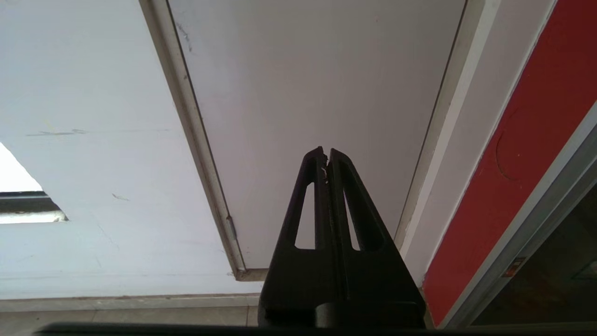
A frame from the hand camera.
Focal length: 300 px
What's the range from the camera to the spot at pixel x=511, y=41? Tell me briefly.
Somewhere near 52.7 cm.

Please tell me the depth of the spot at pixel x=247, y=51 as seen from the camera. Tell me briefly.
56.4 cm or so.

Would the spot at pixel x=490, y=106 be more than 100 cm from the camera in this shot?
no

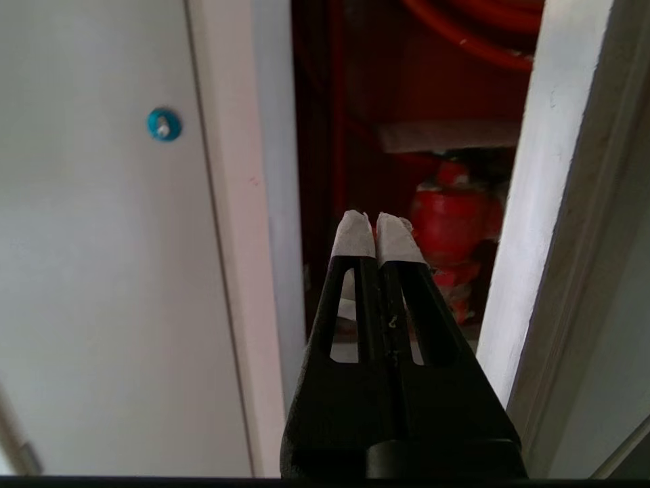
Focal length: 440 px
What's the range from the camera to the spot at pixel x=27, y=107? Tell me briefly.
Somewhere near 67.0 cm.

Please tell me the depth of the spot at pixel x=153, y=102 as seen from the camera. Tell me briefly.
66.9 cm or so.

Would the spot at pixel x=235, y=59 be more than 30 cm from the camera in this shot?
yes

